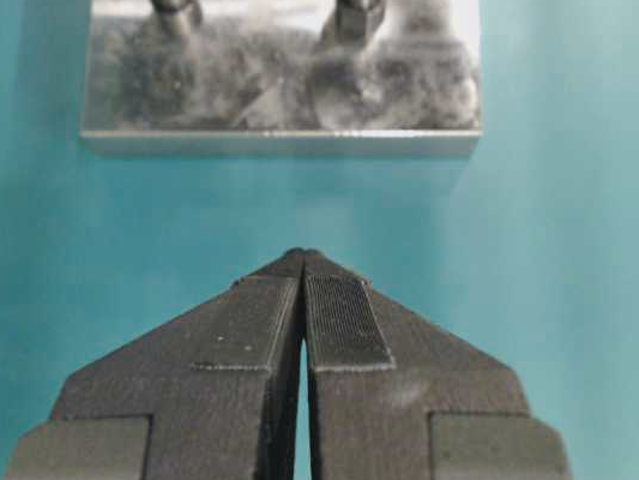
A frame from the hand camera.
[request] For this image, determine the depth of the spot at (x=577, y=114). Report lengths in cm. Return JSON.
[reply] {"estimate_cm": 30.8}
[request] Please compute the straight-line distance between the spot at (x=363, y=432) and the spot at (x=219, y=231). Report lengths in cm. Return JSON.
[reply] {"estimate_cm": 23.0}
[request] Tell me how far into the scene the spot at (x=589, y=166) sits, measured from the camera. Report lengths in cm. Return JSON.
[reply] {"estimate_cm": 30.3}
